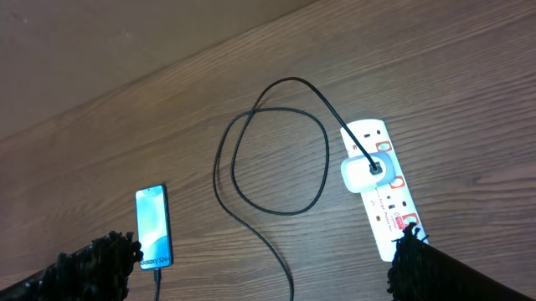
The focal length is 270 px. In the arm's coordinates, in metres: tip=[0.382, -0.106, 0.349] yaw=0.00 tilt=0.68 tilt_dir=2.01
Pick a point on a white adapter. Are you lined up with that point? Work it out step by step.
White adapter: at (382, 188)
Going straight down, the gripper lands at: (340, 210)
Offset right in the image ≈ 0.062 m
Offset up in the image ≈ 0.034 m
Image right, in the arm's axes = (cos(yaw), sin(yaw)) = (cos(0.00), sin(0.00)) = (1.000, 0.000)
Image up, in the arm's axes = (-sin(yaw), cos(yaw)) = (0.000, 1.000)
Move = offset right × image right + offset up × image up = 0.062 × (1.000, 0.000) + 0.034 × (0.000, 1.000) = (0.062, 0.034) m
Goal = tip + move = (0.382, -0.106) + (0.062, 0.034) = (0.444, -0.072) m
Distance to move = √(0.062² + 0.034²) = 0.071 m
Lined up (within 0.02 m)? 0.071 ≥ 0.02, so no
